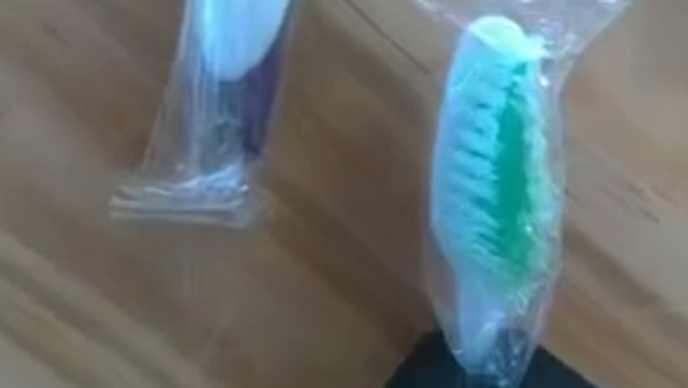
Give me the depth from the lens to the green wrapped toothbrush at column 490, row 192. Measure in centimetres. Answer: 8.8 centimetres
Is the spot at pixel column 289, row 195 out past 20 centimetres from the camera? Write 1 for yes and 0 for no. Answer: 0
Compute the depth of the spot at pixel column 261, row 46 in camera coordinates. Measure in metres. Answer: 0.089 metres
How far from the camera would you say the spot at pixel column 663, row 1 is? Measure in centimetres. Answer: 9.6 centimetres
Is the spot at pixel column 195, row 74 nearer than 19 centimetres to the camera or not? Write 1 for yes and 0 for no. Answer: 1
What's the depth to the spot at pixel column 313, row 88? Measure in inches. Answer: 3.7 inches
